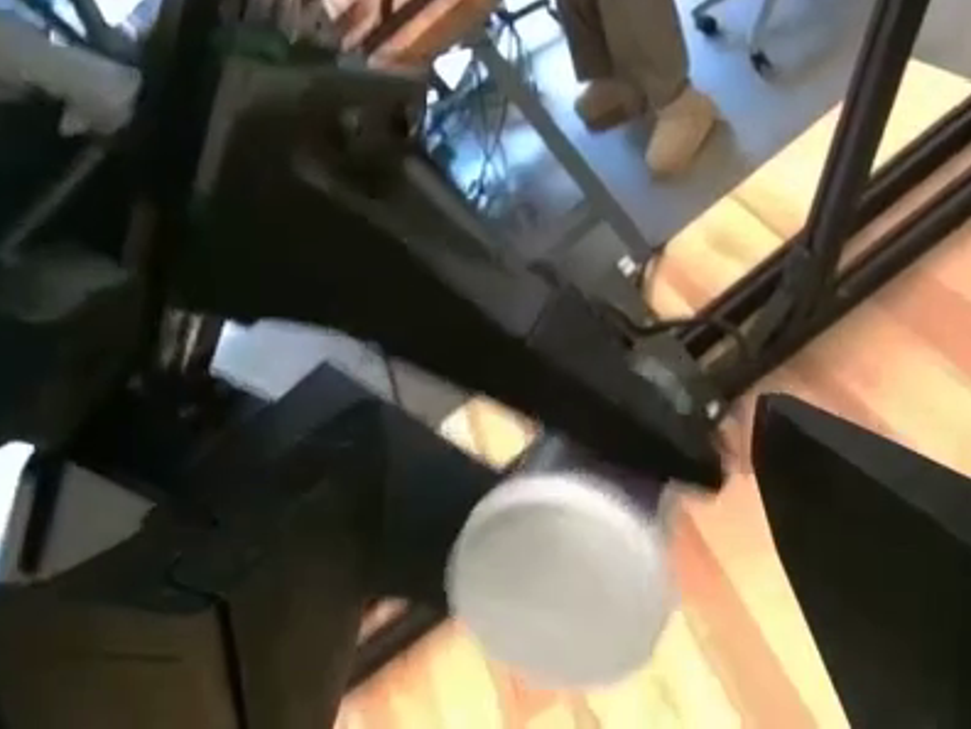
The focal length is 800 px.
Width-wise, the white cap at pixel column 560, row 568 comes in at 0.03 metres.
Along the camera's viewing axis, the white cap at pixel column 560, row 568 is 0.10 metres out.
